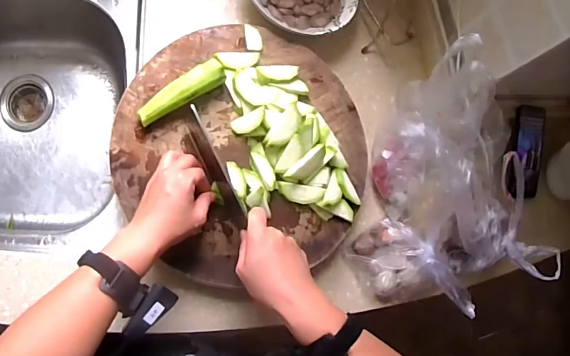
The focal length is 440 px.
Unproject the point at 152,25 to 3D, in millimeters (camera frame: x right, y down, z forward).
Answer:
(-200, -225, 604)

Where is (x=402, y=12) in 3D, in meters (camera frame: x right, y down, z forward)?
(0.201, -0.267, 0.670)

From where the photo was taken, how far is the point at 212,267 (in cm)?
52.8

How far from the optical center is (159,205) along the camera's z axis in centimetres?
44.7

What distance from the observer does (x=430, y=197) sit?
1.948 ft

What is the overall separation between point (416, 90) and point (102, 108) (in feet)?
1.812

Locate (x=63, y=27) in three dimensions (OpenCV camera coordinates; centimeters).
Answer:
(-43.1, -27.7, 73.0)

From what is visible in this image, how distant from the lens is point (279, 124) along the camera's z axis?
1.796 ft

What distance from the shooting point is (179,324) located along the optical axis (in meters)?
0.537

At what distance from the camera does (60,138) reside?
72.6 centimetres

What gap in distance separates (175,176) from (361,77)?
0.353m

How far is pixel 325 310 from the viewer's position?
1.398 ft

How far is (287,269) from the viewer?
1.458ft

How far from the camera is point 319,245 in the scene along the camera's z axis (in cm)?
56.0

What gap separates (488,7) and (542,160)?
0.332 metres
